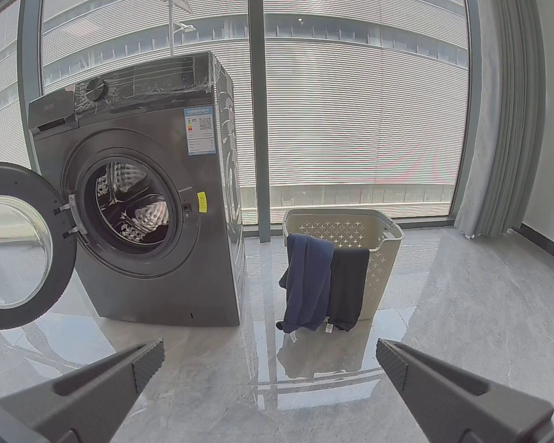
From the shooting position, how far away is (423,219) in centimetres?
153.5

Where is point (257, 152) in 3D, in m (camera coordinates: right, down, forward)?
(-0.096, -0.353, 1.140)

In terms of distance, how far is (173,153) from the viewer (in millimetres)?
506

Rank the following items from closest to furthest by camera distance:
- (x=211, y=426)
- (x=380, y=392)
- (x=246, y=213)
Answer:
1. (x=211, y=426)
2. (x=380, y=392)
3. (x=246, y=213)

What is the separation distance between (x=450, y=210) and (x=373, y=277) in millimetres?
1417

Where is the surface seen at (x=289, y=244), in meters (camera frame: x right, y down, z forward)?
(0.035, 0.064, 0.648)

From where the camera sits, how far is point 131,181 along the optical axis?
81.8 centimetres

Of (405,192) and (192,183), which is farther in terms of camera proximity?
(405,192)

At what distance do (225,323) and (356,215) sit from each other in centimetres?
63.2

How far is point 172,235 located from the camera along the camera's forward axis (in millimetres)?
600

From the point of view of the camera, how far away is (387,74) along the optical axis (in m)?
1.146

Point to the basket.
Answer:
[347, 242]

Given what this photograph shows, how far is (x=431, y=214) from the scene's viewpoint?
1.593 m

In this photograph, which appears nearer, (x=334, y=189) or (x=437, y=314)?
(x=437, y=314)

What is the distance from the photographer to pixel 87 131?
45.6cm

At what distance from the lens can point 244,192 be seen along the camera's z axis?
1348 mm

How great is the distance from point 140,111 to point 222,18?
3.034 ft

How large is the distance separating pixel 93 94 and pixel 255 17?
0.873 m
